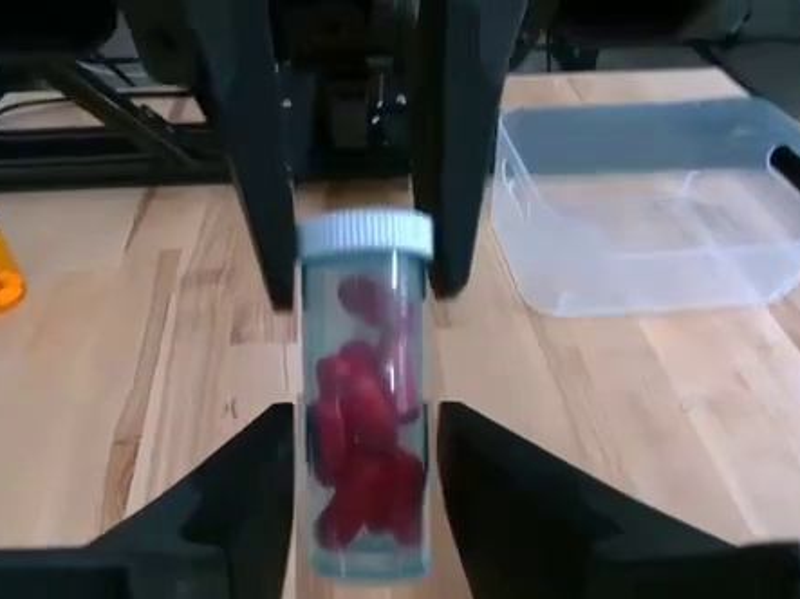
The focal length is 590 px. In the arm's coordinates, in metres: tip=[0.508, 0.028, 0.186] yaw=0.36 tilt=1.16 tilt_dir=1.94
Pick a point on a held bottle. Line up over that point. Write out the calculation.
Held bottle: pixel (365, 415)
Going straight down, the gripper lands at: (374, 422)
Gap right in the picture ≈ -0.003 m
Gap up in the picture ≈ -0.007 m
Picture right, in the arm's axes = (cos(yaw), sin(yaw)) = (cos(0.36), sin(0.36)) = (0.936, 0.352)
Picture up, in the arm's axes = (-sin(yaw), cos(yaw)) = (-0.352, 0.936)
Move = gap right × picture right + gap up × picture up = -0.003 × (0.936, 0.352) + (-0.007) × (-0.352, 0.936) = (0.000, -0.008) m
Goal = tip + move = (0.508, 0.028) + (0.000, -0.008) = (0.508, 0.020) m
Length of the move = √(0.000² + (-0.008)²) = 0.008 m
Lined up to begin with (within 0.02 m)? 0.008 < 0.02, so yes
